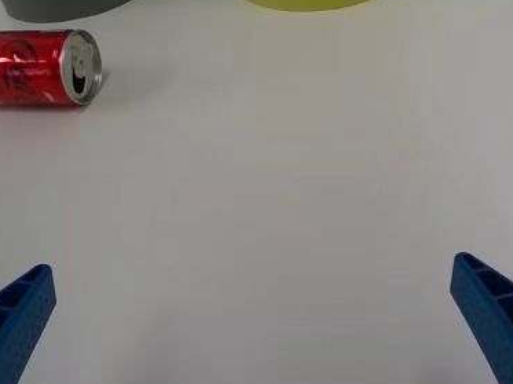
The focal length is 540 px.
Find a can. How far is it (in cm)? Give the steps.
Position in the image: (18, 66)
Edge pixels: (19, 30), (19, 106)
Span in pixels = 106 - 30 = 76 px
Physical span ≈ 5.3 cm
Depth = focal length · physical span / span in pixels = 540 · 5.3 / 76 = 37.7 cm
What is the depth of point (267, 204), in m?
0.286
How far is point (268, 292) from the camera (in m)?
0.243
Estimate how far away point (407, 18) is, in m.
0.436
